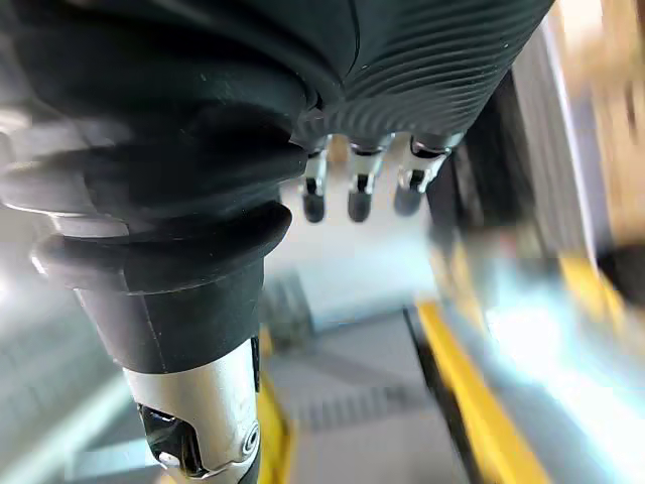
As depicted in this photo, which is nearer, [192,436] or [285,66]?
[285,66]

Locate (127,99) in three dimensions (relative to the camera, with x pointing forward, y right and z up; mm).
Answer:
(44, -27, 22)

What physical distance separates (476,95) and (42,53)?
3.63 inches

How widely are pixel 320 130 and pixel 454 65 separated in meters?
0.043

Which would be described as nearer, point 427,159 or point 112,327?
point 112,327

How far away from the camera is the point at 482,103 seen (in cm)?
9.1

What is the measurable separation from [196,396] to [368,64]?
9.1 cm

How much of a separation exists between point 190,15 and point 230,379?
0.263 ft

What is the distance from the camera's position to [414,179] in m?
0.161

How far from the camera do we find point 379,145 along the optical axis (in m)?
0.144

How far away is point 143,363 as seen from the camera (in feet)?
0.243

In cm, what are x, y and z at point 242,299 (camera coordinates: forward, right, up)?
(7.6, -1.8, -1.1)

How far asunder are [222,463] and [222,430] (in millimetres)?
14

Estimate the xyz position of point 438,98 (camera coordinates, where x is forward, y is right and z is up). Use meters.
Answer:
(0.080, 0.032, 0.041)

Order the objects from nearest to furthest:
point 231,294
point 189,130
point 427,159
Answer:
point 189,130 → point 231,294 → point 427,159

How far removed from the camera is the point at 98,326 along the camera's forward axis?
0.071 metres

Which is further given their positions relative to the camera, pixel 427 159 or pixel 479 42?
pixel 427 159

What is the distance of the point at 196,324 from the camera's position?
2.78 inches

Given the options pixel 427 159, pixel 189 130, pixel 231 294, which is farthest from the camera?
pixel 427 159

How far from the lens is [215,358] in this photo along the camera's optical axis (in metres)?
0.078

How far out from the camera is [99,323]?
70mm

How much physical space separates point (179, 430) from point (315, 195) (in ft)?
0.434

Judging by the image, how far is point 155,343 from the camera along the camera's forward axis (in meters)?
0.071
